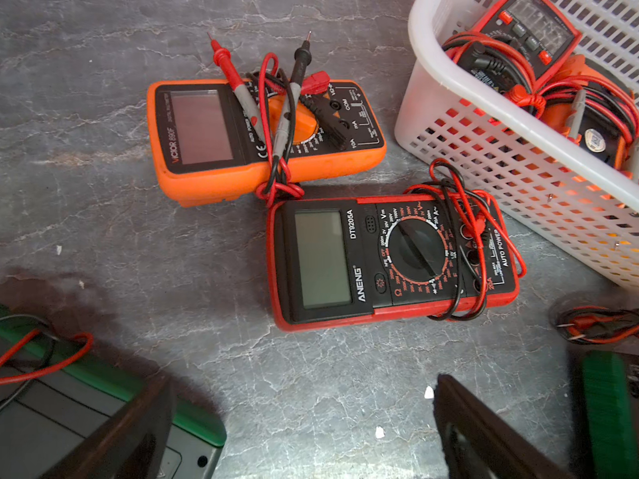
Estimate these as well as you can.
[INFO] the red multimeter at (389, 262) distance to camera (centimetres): 20
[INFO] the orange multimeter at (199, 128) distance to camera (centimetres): 17
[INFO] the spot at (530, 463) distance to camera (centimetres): 6
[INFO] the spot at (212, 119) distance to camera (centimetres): 18
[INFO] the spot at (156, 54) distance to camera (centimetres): 23
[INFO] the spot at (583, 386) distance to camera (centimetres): 25
